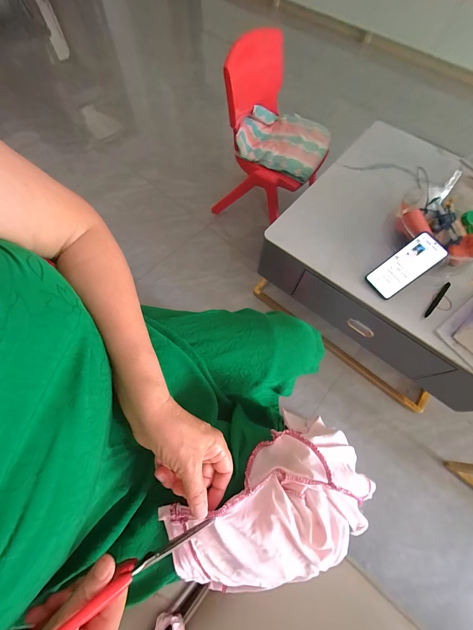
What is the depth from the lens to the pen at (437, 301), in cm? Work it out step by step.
Edges: (449, 282), (424, 318)
Actual size across the view ≈ 10.6 cm
Apparent size = √((449 − 424)² + (318 − 282)²) = 44 px
Focal length ≈ 250 px
Distance from the camera = focal length × actual size / apparent size = 250 × 10.6 / 44 = 60.2 cm
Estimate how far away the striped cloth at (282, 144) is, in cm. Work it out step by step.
Edges: (240, 122), (326, 156)
Actual size across the view ≈ 32.4 cm
Apparent size = √((326 − 240)² + (156 − 122)²) = 92 px
Distance from the camera = focal length × actual size / apparent size = 250 × 32.4 / 92 = 88.0 cm
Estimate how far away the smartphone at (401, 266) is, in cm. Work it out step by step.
Edges: (374, 290), (437, 242)
Actual size across the view ≈ 18.6 cm
Apparent size = √((437 − 374)² + (290 − 242)²) = 79 px
Distance from the camera = focal length × actual size / apparent size = 250 × 18.6 / 79 = 58.9 cm
